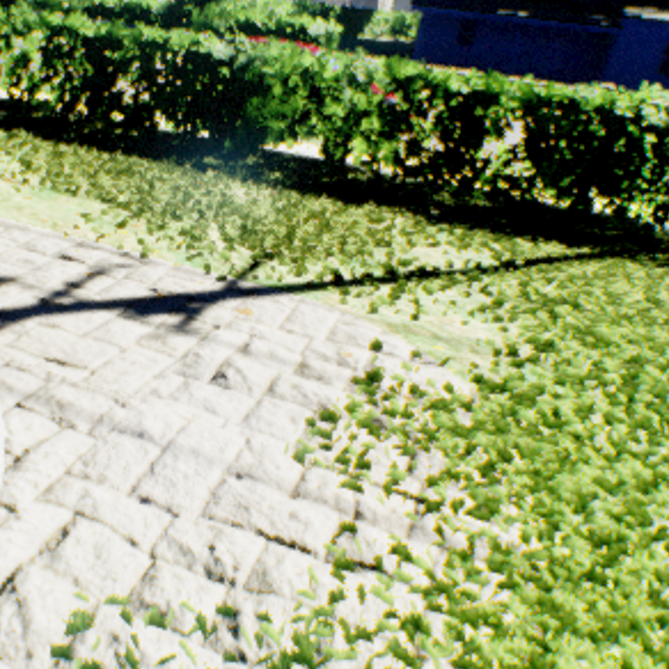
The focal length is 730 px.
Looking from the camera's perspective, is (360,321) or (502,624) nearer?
(502,624)

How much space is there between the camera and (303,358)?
5.68 metres

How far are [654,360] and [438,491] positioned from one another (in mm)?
3275

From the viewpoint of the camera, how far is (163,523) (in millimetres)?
3690

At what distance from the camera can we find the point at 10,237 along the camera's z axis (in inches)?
272

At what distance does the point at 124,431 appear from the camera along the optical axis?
170 inches

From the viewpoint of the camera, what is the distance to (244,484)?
4.12 m

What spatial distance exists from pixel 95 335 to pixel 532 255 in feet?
18.6

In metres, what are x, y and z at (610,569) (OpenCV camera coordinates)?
(1.36, 1.19, 4.14)

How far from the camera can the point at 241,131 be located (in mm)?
11543

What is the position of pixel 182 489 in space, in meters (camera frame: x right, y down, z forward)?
(-0.85, 0.84, 3.97)

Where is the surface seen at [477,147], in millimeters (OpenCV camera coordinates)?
(1934, -2675, 10818)

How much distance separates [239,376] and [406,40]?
7007cm

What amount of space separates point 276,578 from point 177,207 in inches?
238

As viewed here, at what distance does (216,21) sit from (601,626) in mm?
28004

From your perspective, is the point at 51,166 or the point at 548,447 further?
the point at 51,166

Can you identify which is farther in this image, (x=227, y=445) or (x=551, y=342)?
(x=551, y=342)

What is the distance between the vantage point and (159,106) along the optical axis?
11.5 meters

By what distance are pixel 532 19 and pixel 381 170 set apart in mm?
30579

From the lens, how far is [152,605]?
3.20m

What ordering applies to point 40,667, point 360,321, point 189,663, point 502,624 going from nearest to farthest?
point 40,667, point 189,663, point 502,624, point 360,321

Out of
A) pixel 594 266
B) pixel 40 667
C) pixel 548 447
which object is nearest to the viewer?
pixel 40 667

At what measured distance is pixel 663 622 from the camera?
3.86 metres
